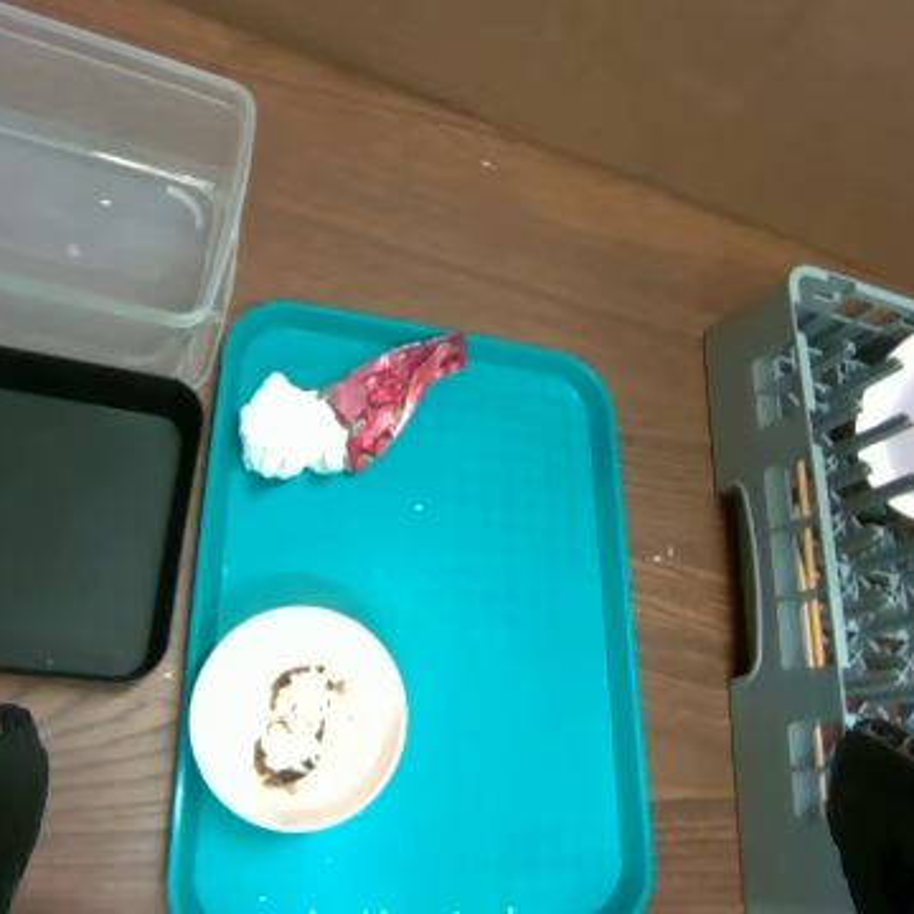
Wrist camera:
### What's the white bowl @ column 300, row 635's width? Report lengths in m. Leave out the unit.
0.121

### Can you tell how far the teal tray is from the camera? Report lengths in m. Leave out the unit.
0.580

